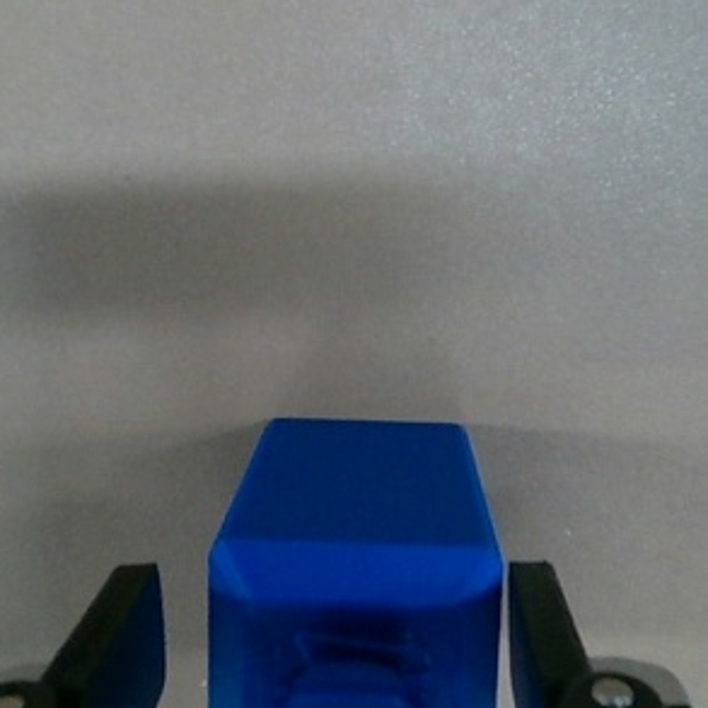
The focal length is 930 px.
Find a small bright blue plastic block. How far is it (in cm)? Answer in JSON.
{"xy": [354, 569], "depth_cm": 14.0}
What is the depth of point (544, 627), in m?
0.12
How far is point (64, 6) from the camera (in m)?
0.20
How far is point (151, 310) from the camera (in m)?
0.20
